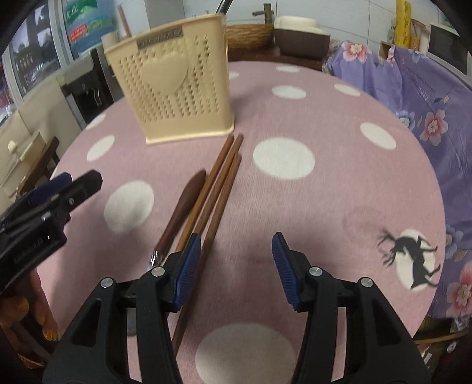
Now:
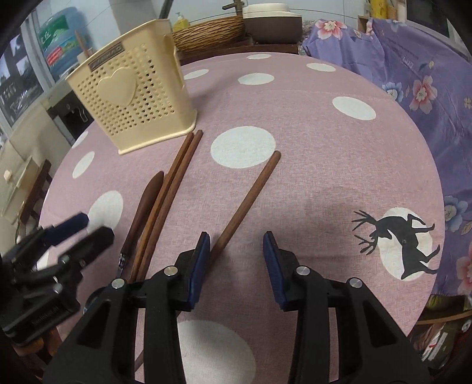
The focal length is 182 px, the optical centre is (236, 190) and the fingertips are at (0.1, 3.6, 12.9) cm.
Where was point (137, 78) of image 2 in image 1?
[189, 68]
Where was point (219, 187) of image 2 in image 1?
[265, 194]
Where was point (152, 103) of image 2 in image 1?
[198, 97]
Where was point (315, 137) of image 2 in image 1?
[348, 159]
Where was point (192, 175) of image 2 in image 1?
[235, 179]
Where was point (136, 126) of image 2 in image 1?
[174, 118]
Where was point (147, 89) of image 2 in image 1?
[196, 82]
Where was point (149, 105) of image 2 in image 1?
[194, 99]
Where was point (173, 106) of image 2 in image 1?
[218, 104]
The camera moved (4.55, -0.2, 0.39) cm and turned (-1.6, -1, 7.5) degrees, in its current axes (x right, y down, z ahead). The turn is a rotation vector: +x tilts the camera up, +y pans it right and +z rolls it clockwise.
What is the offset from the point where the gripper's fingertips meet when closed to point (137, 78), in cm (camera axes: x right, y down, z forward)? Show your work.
Same point in image 1: (189, 68)
Lens distortion: too large to triangulate
Depth ~ 15.0 cm
Right of the camera ~ -10.9 cm
Down from the camera ~ -12.4 cm
Offset = (right, down, depth) - fingertips = (-10.9, -12.4, 15.0) - (0.1, 3.6, 12.9) = (-11.0, -16.0, 2.1) cm
Between the fingers? no
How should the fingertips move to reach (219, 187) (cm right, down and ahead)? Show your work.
Same point in image 1: (265, 194)
Lens distortion: small
With the camera's turn undone = (265, 194) rotated by (1.6, 1, -7.5) degrees = (268, 185)
Parallax in x = 268 - 219 = 49 px
Pixels from centre = 268 - 236 = 32 px
Depth = (focal length * move right - pixels from centre * move ahead) / parallax = (182 * 4.55 - 32 * 0.39) / 49 = (828.1 - 12.48) / 49 = 815.62 / 49 = 16.6 cm
Right of the camera = (x - centre x) * depth / focal length = (219 - 236) * 16.6 / 182 = -1.6 cm
Down from the camera = (y - centre y) * depth / focal length = (187 - 190) * 16.6 / 182 = -0.3 cm
Offset = (right, down, depth) - fingertips = (-1.6, -0.3, 16.6) - (0.1, 3.6, 12.9) = (-1.7, -3.9, 3.7) cm
Between the fingers? no
